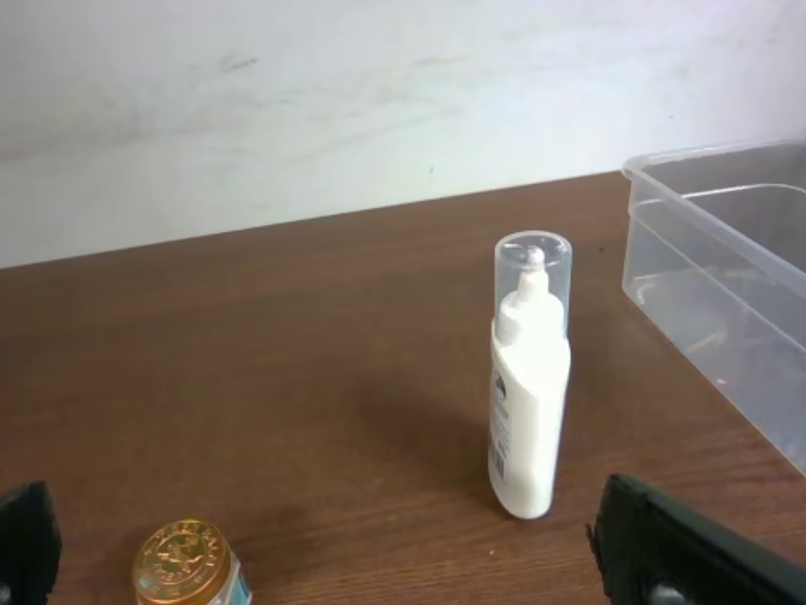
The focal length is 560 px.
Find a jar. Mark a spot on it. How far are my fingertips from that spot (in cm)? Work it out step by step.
Where the fingertips would meet: pixel (325, 508), depth: about 9.5 cm
Jar: pixel (186, 569), depth: about 22.0 cm
Ahead = object depth - fingertip depth = 22.0 - 9.5 = 12.5 cm
Right of the fingertips: about -5.7 cm
Down from the fingertips: about 6.9 cm
Straight-line distance = sqrt(ahead^2 + right^2 + down^2) = sqrt(12.5^2 + (-5.7)^2 + 6.9^2) = 15.4 cm
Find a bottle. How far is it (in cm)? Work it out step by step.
Position in the image: (530, 349)
Edge pixels: (492, 374), (568, 376)
Apparent size = sqrt((568 - 492)^2 + (376 - 374)^2) = 76 px
Real size: about 3.0 cm
Distance from the camera = focal length * real size / apparent size = 560 * 3.0 / 76 = 22.1 cm
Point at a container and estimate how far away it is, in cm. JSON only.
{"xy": [751, 258], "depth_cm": 27.2}
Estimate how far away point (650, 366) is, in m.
0.355
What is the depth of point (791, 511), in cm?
26.1
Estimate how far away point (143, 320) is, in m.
0.491
